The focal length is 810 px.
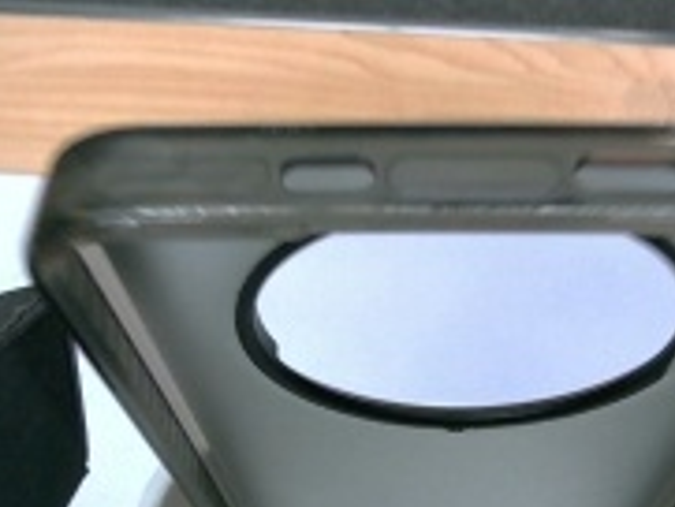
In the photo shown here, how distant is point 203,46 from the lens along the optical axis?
1.116 feet

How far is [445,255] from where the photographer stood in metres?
0.246

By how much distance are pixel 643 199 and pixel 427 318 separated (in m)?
0.186

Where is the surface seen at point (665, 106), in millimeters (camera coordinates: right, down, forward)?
(128, -57, 308)

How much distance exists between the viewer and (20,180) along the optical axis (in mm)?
281

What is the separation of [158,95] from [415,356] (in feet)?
0.535

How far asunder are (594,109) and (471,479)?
23.5cm

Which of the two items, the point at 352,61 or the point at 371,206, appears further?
the point at 352,61

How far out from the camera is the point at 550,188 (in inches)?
2.11

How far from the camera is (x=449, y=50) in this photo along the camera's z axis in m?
0.330

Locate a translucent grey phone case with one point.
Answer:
(486, 370)

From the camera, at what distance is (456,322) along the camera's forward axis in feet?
0.775

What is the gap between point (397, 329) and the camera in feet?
0.774

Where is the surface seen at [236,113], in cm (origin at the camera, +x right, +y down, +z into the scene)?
(-3.8, -5.4, 32.0)

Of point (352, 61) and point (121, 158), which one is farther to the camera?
point (352, 61)

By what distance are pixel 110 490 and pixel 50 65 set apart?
0.629ft

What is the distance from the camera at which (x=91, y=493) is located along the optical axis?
221 mm
